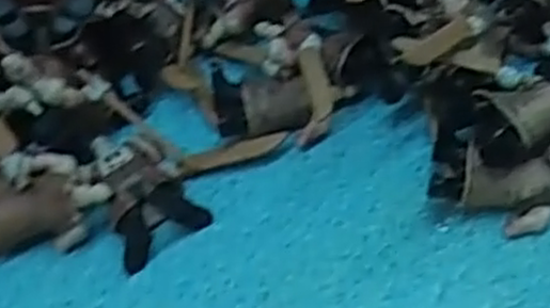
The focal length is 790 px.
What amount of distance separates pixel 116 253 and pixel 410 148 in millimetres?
125

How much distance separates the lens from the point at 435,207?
30.8cm

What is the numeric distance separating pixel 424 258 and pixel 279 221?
5.8 centimetres

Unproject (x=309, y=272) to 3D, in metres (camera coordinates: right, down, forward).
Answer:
(0.013, 0.045, 0.299)

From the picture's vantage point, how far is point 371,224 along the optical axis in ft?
1.010

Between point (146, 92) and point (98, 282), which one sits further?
point (146, 92)

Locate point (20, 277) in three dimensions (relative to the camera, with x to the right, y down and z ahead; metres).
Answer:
(-0.099, 0.048, 0.313)

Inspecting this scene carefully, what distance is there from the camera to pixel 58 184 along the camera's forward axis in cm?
30.1

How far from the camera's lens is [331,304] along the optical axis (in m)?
0.291

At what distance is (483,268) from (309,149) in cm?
8.6

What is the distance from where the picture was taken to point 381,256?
0.300m

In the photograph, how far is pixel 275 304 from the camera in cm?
29.4

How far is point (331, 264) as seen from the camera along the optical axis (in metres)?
0.300

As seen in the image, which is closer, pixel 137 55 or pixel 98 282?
pixel 98 282

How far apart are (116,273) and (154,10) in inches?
4.64

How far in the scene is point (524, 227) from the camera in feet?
0.958

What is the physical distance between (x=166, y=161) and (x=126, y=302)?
5.9cm

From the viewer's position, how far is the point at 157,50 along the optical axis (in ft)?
1.150

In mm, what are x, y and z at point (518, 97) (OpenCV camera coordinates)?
(91, -21, 293)

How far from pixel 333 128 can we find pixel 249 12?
62 mm
